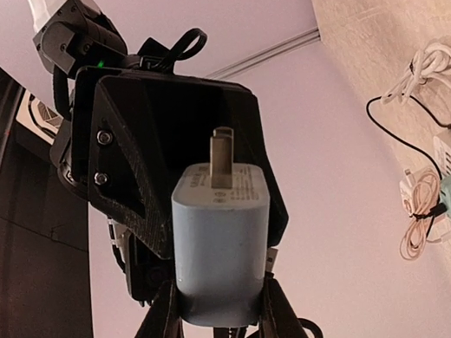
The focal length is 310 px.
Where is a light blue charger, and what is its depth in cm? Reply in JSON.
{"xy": [220, 236], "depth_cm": 7.5}
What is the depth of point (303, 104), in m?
0.840
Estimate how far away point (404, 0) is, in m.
0.318
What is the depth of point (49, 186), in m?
2.572
